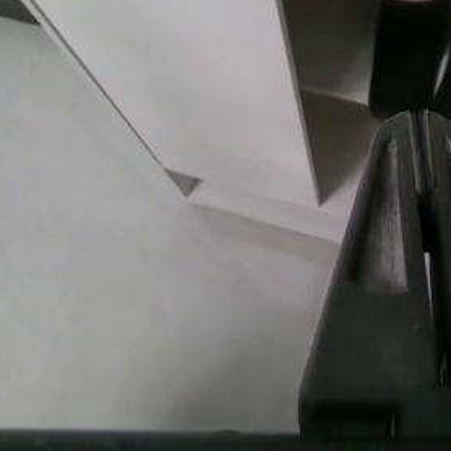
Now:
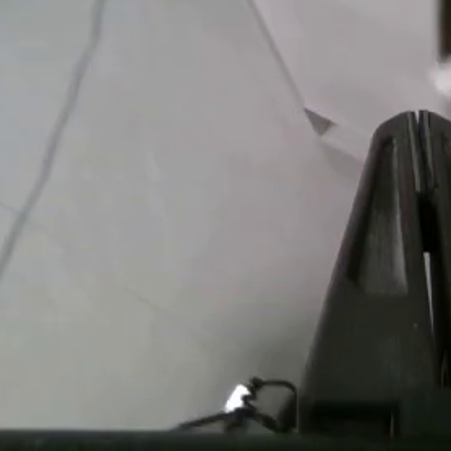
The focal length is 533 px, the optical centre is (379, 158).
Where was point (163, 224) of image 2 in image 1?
[9, 330]
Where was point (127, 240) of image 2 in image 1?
out of view
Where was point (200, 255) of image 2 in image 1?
[63, 356]
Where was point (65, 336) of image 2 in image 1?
out of view
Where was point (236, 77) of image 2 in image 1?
[78, 147]
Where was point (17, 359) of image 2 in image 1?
out of view
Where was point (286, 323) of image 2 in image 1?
[179, 408]
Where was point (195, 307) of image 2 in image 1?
[65, 418]
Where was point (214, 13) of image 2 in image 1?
[43, 83]
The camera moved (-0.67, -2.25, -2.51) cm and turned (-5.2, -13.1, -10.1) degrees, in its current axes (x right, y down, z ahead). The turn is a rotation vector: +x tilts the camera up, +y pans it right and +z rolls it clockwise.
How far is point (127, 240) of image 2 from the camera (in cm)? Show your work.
In image 1: out of view, so can't triangulate
Depth ≈ 106.5 cm
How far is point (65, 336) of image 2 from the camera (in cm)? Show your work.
In image 1: out of view, so can't triangulate
Depth ≈ 103.5 cm
